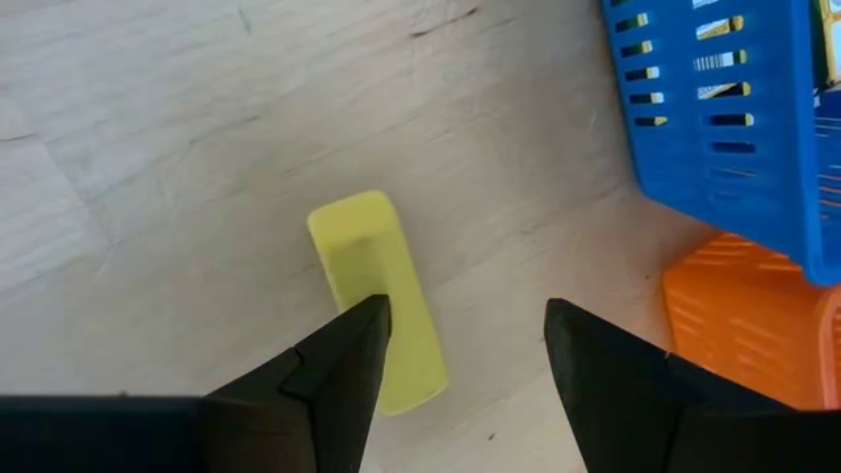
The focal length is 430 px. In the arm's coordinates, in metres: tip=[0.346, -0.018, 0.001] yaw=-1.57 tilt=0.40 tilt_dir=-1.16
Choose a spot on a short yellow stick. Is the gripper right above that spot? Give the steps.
Short yellow stick: pixel (405, 322)
Spot straight below the gripper: (443, 299)
Error right in the picture: about -0.014 m
Error up in the picture: about -0.003 m
Picture right, in the arm's axes = (cos(yaw), sin(yaw)) = (cos(-1.57), sin(-1.57)) = (0.001, -1.000)
Picture up, in the arm's axes = (-sin(yaw), cos(yaw)) = (1.000, 0.001)
Move = error right * picture right + error up * picture up = -0.014 * (0.001, -1.000) + (-0.003) * (1.000, 0.001) = (-0.003, 0.014) m
New position = tip + move = (0.346, -0.018) + (-0.003, 0.014) = (0.343, -0.004) m
Length of the move = sqrt((-0.003)^2 + 0.014^2) = 0.014 m
Lined up (within 0.02 m)? 0.014 < 0.02, so yes
